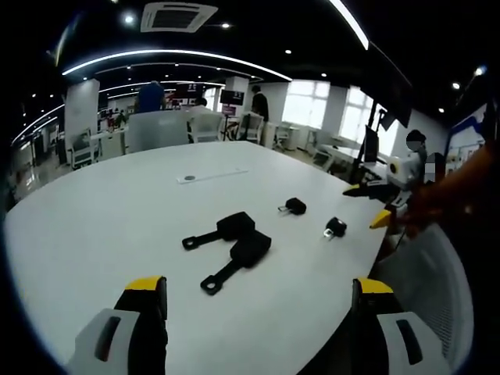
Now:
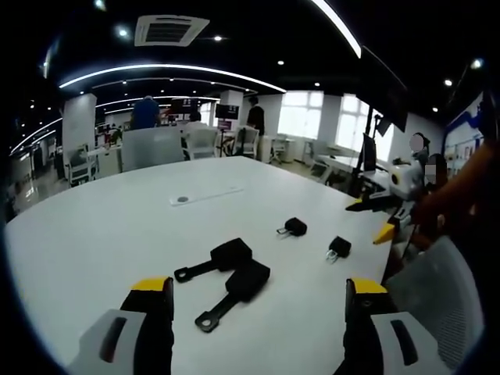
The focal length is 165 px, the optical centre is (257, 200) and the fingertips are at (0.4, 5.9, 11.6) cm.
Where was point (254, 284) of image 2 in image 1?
[256, 253]
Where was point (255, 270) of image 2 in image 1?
[258, 240]
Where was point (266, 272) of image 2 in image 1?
[267, 242]
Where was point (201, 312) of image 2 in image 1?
[207, 275]
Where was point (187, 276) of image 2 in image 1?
[194, 244]
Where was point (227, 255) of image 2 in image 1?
[232, 227]
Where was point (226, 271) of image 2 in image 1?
[230, 240]
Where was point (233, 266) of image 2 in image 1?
[237, 236]
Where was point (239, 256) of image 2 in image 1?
[243, 228]
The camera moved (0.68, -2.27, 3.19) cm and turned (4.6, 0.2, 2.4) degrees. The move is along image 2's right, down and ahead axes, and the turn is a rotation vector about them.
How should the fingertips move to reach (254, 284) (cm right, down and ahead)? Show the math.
In image 1: (256, 253)
Lens distortion: too large to triangulate
Depth ≈ 24.4 cm
Right of the camera ≈ -0.6 cm
Down from the camera ≈ 13.5 cm
Offset = (right, down, depth) - fingertips = (-0.6, 13.5, 24.4) - (0.4, 5.9, 11.6) = (-1.0, 7.6, 12.8) cm
Between the fingers? no
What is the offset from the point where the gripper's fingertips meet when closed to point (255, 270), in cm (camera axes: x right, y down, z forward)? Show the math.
In image 1: (258, 240)
Lens distortion: too large to triangulate
Depth ≈ 26.6 cm
Right of the camera ≈ -0.4 cm
Down from the camera ≈ 12.0 cm
Offset = (right, down, depth) - fingertips = (-0.4, 12.0, 26.6) - (0.4, 5.9, 11.6) = (-0.8, 6.1, 15.0) cm
Between the fingers? no
